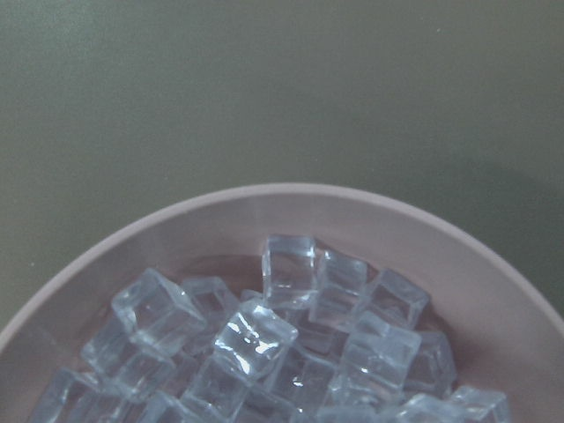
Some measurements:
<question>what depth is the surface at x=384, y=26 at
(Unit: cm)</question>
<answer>26.7 centimeters</answer>
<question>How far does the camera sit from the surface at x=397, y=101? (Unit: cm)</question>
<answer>25.4 centimeters</answer>
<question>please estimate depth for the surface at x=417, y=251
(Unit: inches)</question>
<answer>6.0 inches</answer>
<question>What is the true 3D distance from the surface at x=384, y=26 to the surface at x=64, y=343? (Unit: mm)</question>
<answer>252 millimeters</answer>
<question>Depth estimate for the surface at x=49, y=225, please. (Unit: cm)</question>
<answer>21.9 centimeters</answer>
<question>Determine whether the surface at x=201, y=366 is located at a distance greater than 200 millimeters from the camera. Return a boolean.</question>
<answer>false</answer>
